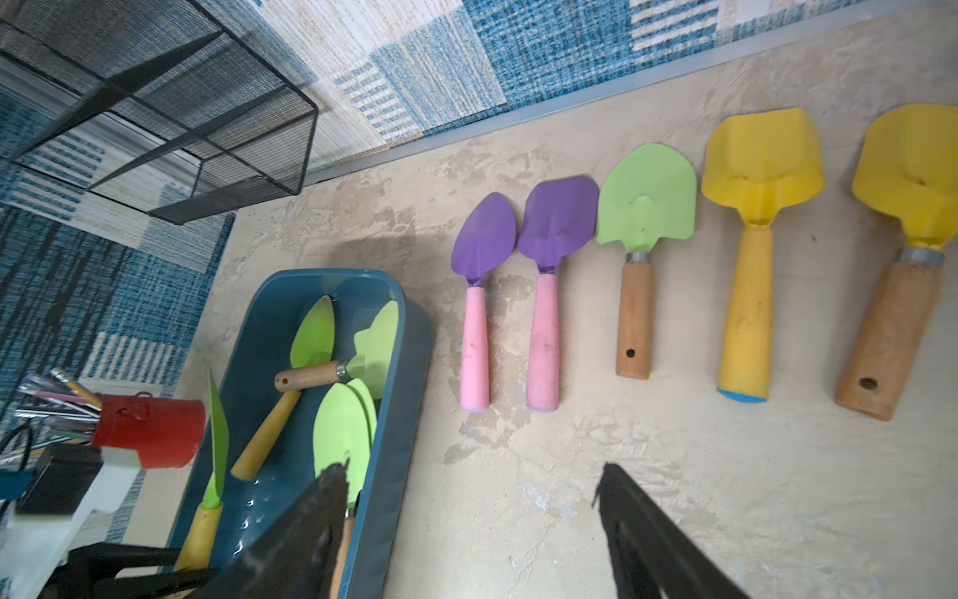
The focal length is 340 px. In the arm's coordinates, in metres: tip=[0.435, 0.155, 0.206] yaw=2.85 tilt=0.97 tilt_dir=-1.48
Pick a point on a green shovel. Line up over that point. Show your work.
Green shovel: pixel (644, 197)
Going straight down, the gripper lands at: (597, 469)
Error right in the image ≈ 0.066 m
Error up in the image ≈ 0.188 m
Image right, in the arm's axes = (cos(yaw), sin(yaw)) = (cos(2.85), sin(2.85)) = (-0.958, 0.287)
Image up, in the arm's axes = (-sin(yaw), cos(yaw)) = (-0.287, -0.958)
Move = error right × image right + error up × image up = 0.066 × (-0.958, 0.287) + 0.188 × (-0.287, -0.958) = (-0.117, -0.161) m
New position = tip + move = (0.435, 0.155) + (-0.117, -0.161) = (0.318, -0.006) m
Distance to move = √((-0.117)² + (-0.161)²) = 0.199 m
Lined up already (within 0.02 m)? 0.199 ≥ 0.02, so no
